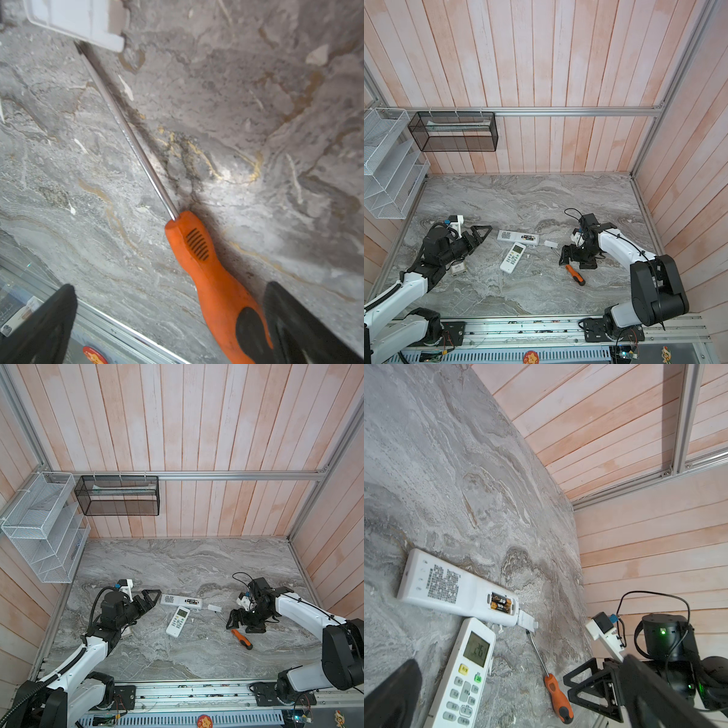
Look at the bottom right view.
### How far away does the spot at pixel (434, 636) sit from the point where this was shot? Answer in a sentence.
The spot at pixel (434, 636) is at a depth of 0.202m.

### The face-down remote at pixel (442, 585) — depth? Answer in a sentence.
In camera coordinates, the face-down remote at pixel (442, 585) has a depth of 0.203m.

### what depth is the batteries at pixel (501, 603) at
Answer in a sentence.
Looking through the camera, the batteries at pixel (501, 603) is about 0.286m away.

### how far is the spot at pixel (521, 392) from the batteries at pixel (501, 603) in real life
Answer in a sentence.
A string stretched from the batteries at pixel (501, 603) to the spot at pixel (521, 392) would measure 0.452m.

